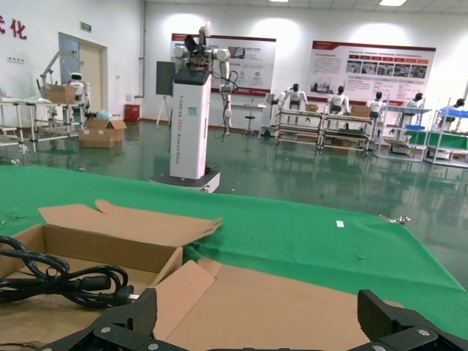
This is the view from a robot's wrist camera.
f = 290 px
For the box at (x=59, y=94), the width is 29 cm.
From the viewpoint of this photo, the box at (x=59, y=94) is 479 cm away.
